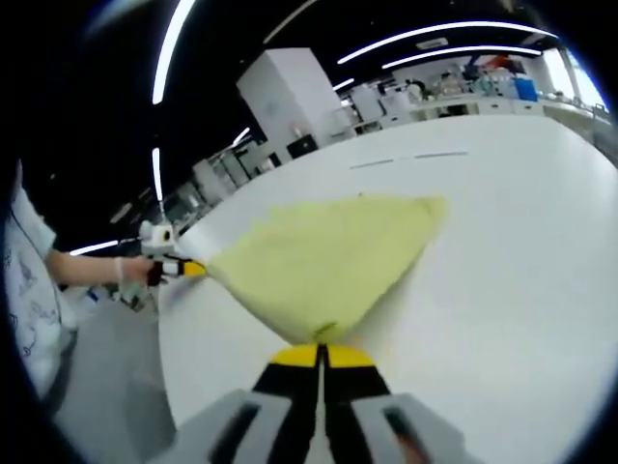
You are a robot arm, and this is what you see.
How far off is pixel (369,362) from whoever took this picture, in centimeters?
8.3 centimeters.
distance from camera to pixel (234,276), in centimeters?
28.0 centimeters.
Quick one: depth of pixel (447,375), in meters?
0.075 meters.
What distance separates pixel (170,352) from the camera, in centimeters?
21.1 centimeters.
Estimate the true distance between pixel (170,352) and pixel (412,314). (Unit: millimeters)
315 millimeters.
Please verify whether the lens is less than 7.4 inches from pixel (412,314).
Yes.
